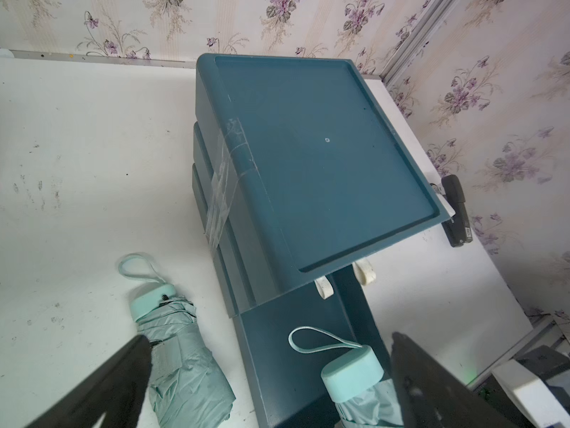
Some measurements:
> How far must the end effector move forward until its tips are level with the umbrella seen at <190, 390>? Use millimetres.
about 85mm
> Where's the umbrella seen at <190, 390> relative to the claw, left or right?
left
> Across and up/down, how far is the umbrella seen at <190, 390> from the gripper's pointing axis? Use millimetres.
left 90mm, then down 185mm
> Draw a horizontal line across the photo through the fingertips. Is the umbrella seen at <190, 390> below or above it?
below
